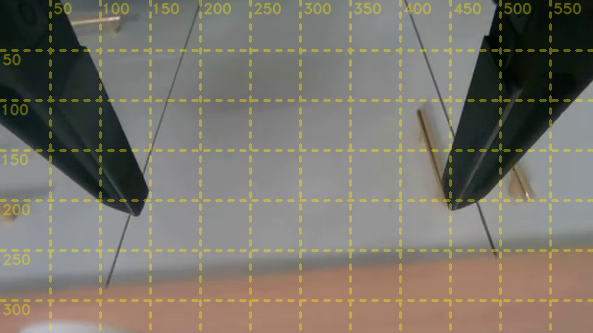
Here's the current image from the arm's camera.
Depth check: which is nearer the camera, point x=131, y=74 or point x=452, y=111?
point x=452, y=111
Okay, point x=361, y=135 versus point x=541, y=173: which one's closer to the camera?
point x=541, y=173
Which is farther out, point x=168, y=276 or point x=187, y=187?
point x=187, y=187
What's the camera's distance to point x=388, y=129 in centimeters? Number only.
48.3
